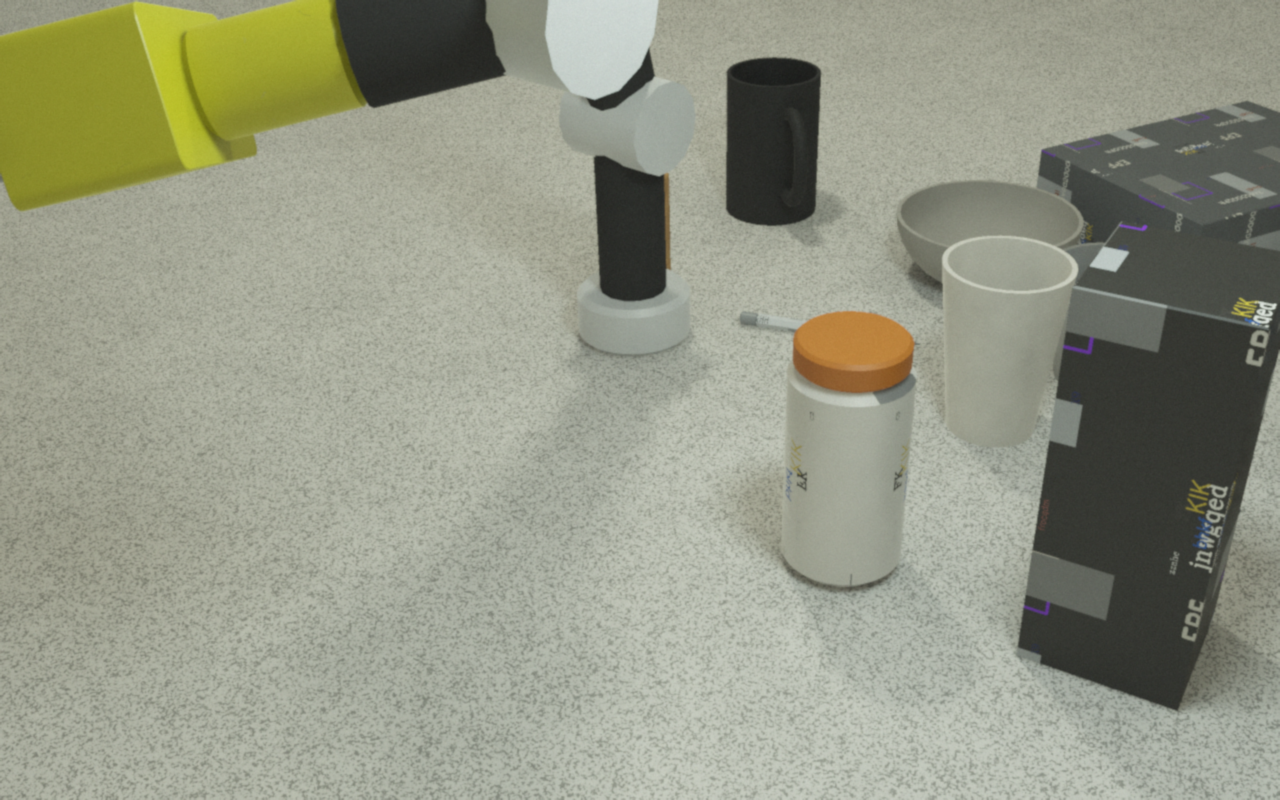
Tell me how wide the jar at x=847, y=447 is.
A: 0.060m
B: 0.092m
C: 0.142m
D: 0.218m
A: 0.060m
How long is the jar at x=847, y=447 from one end to the other?
A: 0.139m
B: 0.073m
A: 0.139m
what depth is the box at x=1177, y=176 at
A: 0.335m
B: 0.196m
C: 0.984m
D: 0.574m
C: 0.984m
